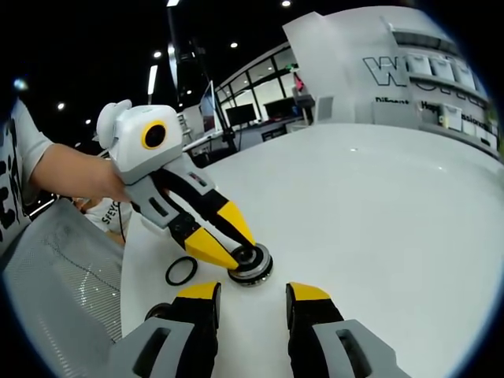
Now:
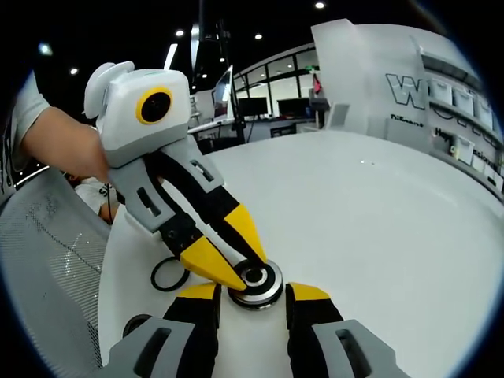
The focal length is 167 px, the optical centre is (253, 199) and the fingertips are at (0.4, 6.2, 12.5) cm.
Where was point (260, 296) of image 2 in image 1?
[252, 270]
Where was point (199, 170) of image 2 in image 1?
[195, 179]
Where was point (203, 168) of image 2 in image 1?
[198, 177]
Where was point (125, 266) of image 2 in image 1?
[142, 268]
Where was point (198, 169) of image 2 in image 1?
[195, 179]
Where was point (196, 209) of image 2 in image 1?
[196, 209]
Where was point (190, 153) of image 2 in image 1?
[186, 167]
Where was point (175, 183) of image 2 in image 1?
[177, 192]
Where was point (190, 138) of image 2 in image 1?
[185, 156]
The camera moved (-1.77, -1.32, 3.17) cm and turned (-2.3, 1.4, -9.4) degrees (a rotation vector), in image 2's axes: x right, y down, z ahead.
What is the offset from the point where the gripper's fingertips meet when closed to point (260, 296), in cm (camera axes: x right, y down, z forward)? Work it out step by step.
Match in image 1: (252, 270)
Lens distortion: too large to triangulate
Depth by eye ≈ 10.0 cm
Right of the camera ≈ 0.4 cm
Down from the camera ≈ 6.5 cm
From the fingertips = (right, down, depth) − fingertips = (0.4, 6.5, 10.0) − (0.4, 6.2, 12.5) = (0.0, 0.3, -2.5) cm
If I closed now, would that point be between the fingertips? maybe
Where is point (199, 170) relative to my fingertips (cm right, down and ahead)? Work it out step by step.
Match in image 1: (195, 179)
Lens distortion: small
Without the rotation = (195, 179) rotated by (2.3, -1.4, 9.4) degrees = (195, 162)
Disparity in y = 162 − 170 = -8 px, too small to triangulate
Depth by eye ≈ 13.1 cm
Right of the camera ≈ -4.5 cm
Down from the camera ≈ -2.4 cm
From the fingertips = (right, down, depth) − fingertips = (-4.5, -2.4, 13.1) − (0.4, 6.2, 12.5) = (-4.9, -8.6, 0.6) cm
If I closed now, would that point be between the fingertips? no
